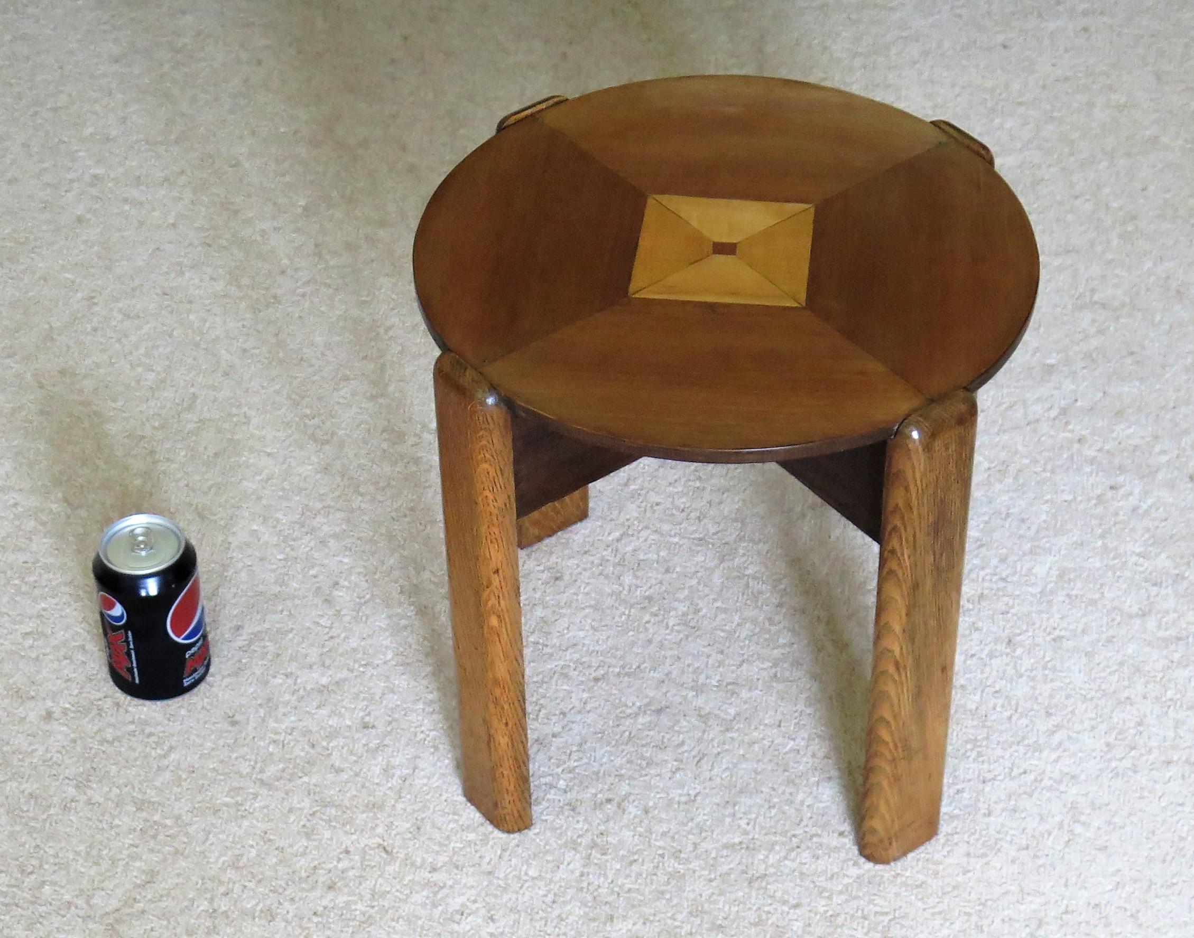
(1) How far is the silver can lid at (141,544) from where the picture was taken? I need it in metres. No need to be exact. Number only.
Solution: 1.4
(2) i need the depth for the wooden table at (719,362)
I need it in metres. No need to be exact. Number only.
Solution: 1.2
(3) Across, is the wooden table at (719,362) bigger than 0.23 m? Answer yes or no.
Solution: yes
